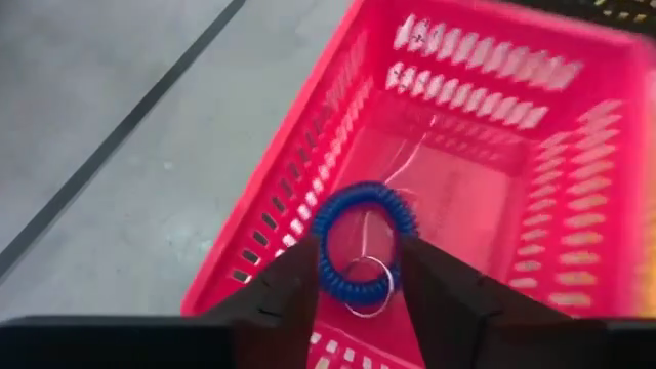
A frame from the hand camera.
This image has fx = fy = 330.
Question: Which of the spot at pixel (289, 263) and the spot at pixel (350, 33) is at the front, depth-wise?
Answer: The spot at pixel (289, 263)

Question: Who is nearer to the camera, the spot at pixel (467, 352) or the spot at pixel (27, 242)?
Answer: The spot at pixel (467, 352)

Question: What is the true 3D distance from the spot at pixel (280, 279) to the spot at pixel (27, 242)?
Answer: Roughly 34.3 cm

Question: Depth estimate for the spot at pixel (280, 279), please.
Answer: Roughly 7.2 cm

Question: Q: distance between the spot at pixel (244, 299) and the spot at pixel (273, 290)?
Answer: Roughly 0.6 cm

